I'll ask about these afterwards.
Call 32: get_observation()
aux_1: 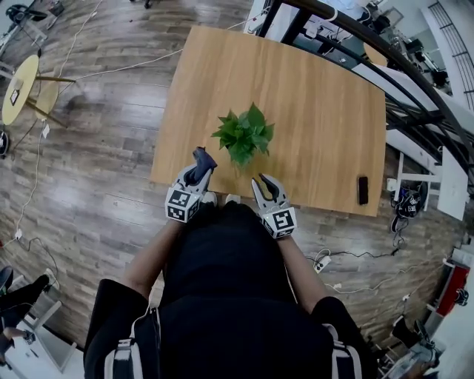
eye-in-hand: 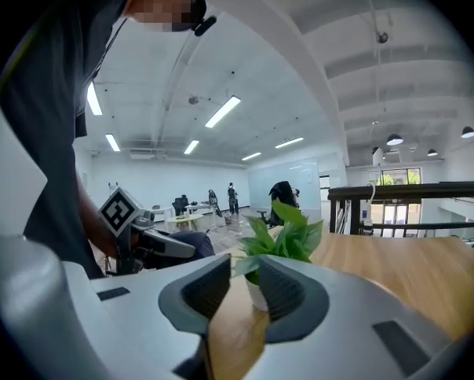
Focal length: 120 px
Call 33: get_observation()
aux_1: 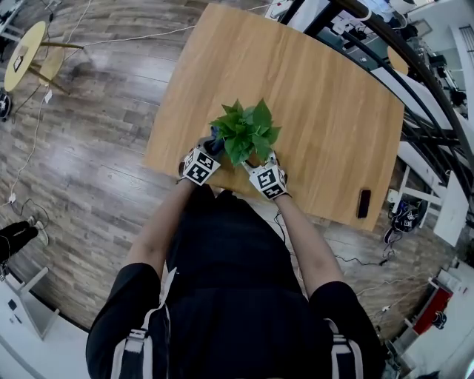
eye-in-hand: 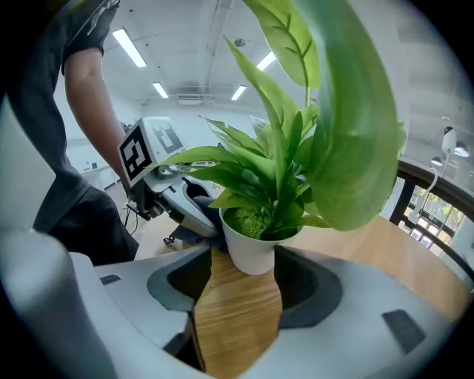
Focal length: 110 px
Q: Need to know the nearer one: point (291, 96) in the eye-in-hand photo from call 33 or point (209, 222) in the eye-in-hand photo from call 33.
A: point (209, 222) in the eye-in-hand photo from call 33
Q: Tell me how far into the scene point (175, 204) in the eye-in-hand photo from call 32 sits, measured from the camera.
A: ~3.73 m
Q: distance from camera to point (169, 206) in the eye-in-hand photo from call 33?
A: ~0.14 m
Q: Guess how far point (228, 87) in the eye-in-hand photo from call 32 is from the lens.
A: ~2.33 m
